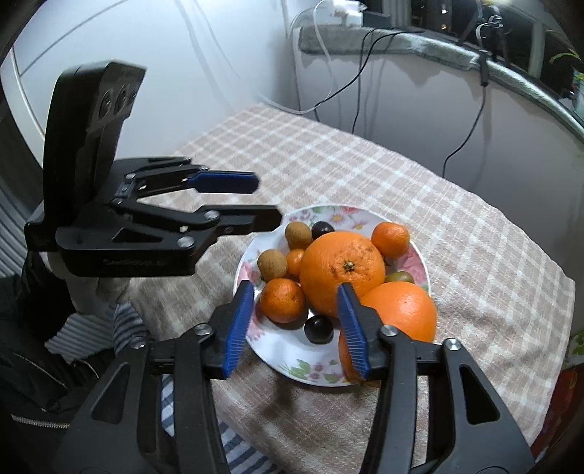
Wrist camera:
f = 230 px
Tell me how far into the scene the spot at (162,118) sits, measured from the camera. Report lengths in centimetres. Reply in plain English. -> Relative to the camera, the spot at (162,118) sits at a depth of 37.6 cm.
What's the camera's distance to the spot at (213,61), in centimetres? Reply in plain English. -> The spot at (213,61) lies at roughly 37.4 cm from the camera.
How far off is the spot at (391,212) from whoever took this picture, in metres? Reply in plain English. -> The spot at (391,212) sits 0.266 m from the camera.
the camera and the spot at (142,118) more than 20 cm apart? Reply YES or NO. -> YES
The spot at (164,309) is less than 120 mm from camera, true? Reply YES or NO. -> NO
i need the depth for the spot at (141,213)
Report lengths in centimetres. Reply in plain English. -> The spot at (141,213) lies at roughly 10.1 cm from the camera.
